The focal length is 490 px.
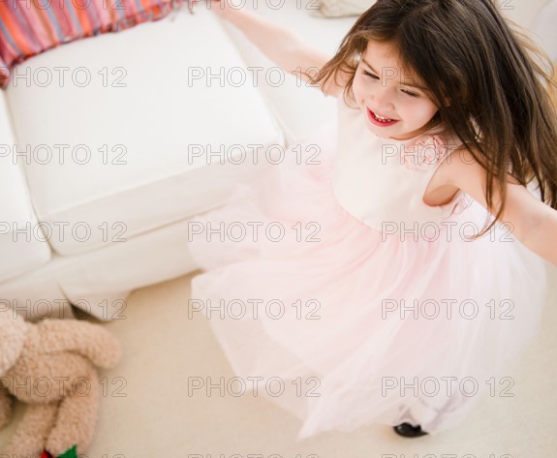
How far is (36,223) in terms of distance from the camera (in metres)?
1.07

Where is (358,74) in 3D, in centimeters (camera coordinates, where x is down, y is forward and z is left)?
(-22, 70, -12)

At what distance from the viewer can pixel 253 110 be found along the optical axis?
1.15 metres

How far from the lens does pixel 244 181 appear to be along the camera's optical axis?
1153 mm

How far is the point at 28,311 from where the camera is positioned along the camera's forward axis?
4.04 ft

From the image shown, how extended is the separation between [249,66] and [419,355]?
0.86 meters

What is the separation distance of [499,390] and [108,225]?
3.29ft

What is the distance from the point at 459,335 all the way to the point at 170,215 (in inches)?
26.7

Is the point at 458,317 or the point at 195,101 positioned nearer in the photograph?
the point at 458,317

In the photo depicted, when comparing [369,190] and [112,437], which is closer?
[369,190]

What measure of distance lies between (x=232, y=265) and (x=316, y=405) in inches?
12.5

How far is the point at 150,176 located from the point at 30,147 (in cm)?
31

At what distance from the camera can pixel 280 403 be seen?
1.01 meters

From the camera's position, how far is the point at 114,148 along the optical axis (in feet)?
3.60

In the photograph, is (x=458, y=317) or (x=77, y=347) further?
(x=77, y=347)

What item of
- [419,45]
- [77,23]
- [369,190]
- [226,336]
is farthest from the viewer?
[77,23]

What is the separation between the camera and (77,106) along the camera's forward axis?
116 centimetres

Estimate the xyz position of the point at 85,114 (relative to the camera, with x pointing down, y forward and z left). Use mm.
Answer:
(-267, 1150, 450)

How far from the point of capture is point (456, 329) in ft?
2.92

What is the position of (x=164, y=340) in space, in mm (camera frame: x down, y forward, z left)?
(297, 1318, 305)

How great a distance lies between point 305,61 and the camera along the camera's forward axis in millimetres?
986

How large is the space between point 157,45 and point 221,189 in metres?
0.43

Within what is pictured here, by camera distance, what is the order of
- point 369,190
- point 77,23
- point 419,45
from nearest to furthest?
point 419,45 < point 369,190 < point 77,23
